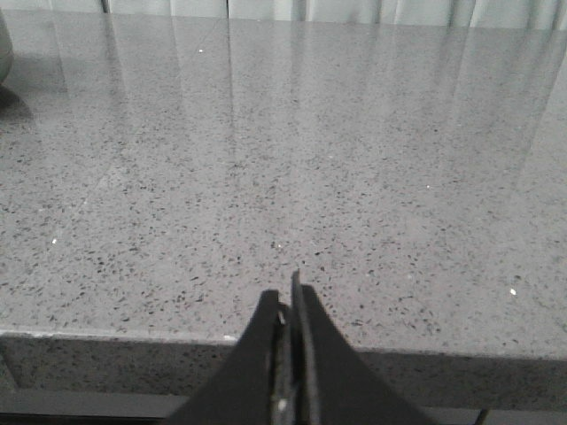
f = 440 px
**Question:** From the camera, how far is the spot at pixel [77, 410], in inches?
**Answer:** 7.5in

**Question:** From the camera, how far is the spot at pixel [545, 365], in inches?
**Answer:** 6.9in

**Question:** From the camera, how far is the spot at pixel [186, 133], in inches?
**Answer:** 13.3in

